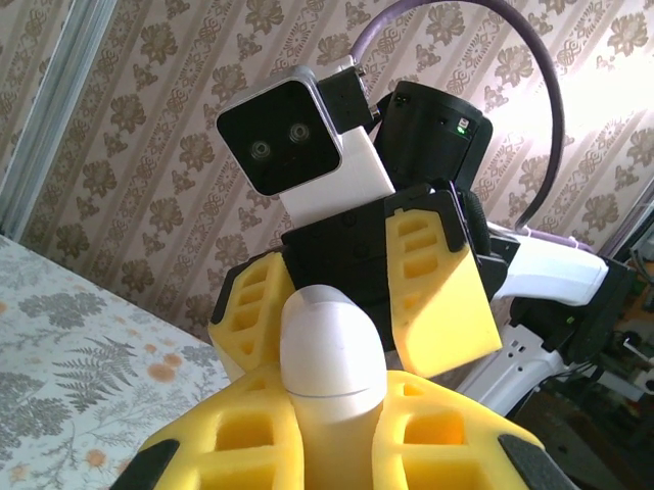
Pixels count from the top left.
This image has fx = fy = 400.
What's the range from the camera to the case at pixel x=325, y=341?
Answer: 77mm
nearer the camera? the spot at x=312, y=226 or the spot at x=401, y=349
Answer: the spot at x=401, y=349
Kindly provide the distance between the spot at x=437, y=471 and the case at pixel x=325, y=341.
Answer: 29mm
